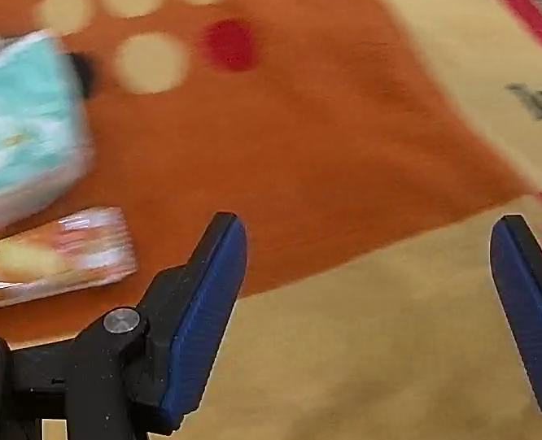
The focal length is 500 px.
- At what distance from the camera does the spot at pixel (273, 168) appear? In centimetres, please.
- 20.3 cm
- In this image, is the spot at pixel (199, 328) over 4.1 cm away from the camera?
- yes
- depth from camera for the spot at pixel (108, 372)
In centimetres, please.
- 7.6 cm
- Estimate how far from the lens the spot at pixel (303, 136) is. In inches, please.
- 8.2 in
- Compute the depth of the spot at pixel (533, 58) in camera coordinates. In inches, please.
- 9.3 in
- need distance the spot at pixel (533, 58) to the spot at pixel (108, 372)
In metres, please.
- 0.257 m
